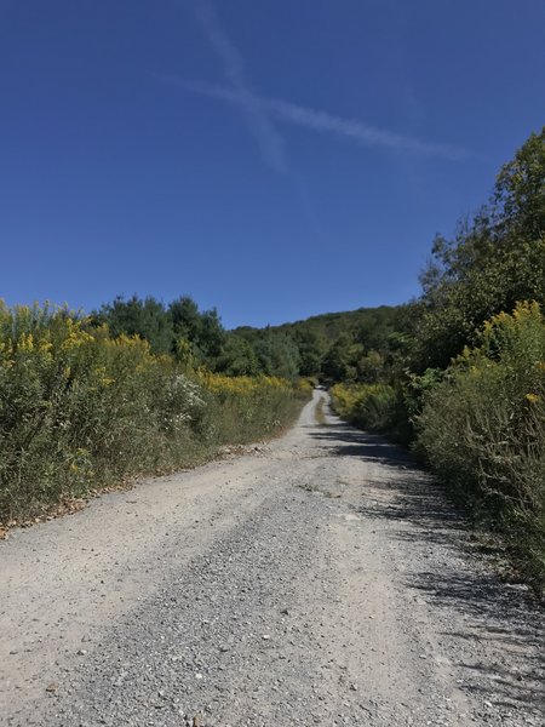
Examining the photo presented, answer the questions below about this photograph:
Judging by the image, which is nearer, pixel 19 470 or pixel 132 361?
pixel 19 470

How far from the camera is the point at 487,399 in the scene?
834cm

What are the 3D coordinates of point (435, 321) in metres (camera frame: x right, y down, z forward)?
(5.40, -1.39, 18.48)

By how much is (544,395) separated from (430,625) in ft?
12.9

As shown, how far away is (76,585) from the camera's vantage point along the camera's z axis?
4773 millimetres

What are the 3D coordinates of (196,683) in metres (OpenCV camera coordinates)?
(-0.44, 1.85, 3.21)

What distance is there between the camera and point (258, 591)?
187 inches

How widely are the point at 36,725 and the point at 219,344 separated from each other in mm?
38896

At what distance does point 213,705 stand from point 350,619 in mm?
1520

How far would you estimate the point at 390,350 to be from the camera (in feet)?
146

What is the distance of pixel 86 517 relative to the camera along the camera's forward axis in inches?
287

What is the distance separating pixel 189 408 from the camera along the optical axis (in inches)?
617

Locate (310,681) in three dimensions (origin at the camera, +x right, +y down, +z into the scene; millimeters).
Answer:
(223, 1858, 3256)

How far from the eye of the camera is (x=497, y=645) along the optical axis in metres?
3.89

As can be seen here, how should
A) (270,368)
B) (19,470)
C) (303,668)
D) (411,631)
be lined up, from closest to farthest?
1. (303,668)
2. (411,631)
3. (19,470)
4. (270,368)

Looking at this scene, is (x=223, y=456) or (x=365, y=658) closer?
(x=365, y=658)

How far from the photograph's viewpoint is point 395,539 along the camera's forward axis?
21.9 ft

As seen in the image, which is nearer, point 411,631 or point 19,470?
point 411,631

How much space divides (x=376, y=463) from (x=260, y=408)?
952 centimetres

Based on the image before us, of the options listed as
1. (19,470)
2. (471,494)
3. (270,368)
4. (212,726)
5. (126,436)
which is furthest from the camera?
(270,368)

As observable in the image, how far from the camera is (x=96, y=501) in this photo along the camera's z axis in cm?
848

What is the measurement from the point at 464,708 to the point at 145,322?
29460mm

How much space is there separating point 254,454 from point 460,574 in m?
11.5
